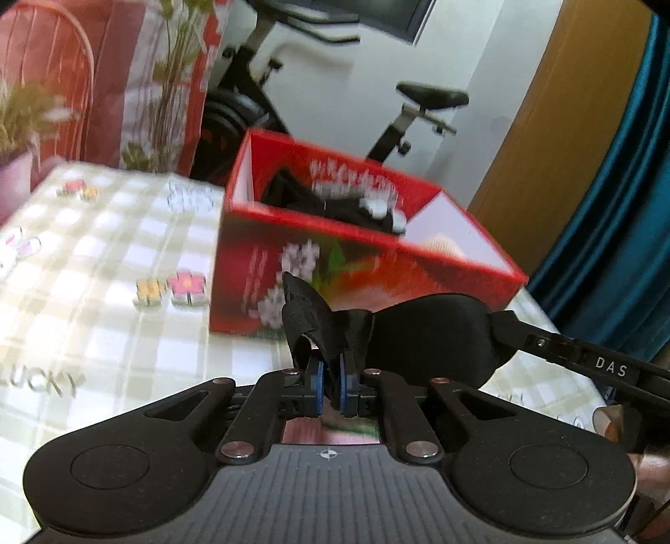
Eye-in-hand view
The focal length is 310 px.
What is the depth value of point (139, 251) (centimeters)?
About 30.8 centimeters from the camera.
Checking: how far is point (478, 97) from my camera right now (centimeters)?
94.9 centimeters, roughly.
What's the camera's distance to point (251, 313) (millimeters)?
Roughly 257 millimeters.
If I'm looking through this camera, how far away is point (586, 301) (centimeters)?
66.3 centimeters from the camera.
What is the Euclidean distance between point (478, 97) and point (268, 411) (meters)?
My estimate is 1.294 meters.
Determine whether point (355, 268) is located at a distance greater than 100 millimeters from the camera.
yes
